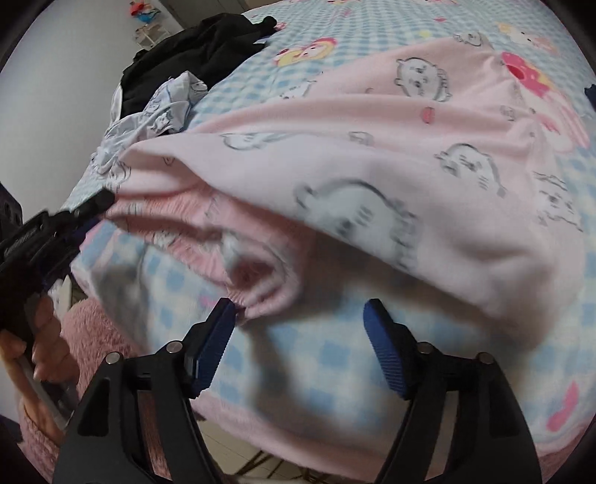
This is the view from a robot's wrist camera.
The camera's distance to the point at (183, 373) comes out to 65 millimetres.
Looking through the camera, the point at (120, 285) is about 167 millimetres away.
From the lens, the point at (259, 392) is about 100 millimetres away.
The photo places the point at (250, 225) at a depth of 107 millimetres.
From where the picture was taken, the point at (407, 315) is about 93 millimetres away.
The point at (254, 298) appears at a camera distance of 116 millimetres.
The distance from the camera to the point at (222, 430) is 102 millimetres.
The real-world distance between the point at (120, 285) and the point at (250, 225) is approximately 164 millimetres.
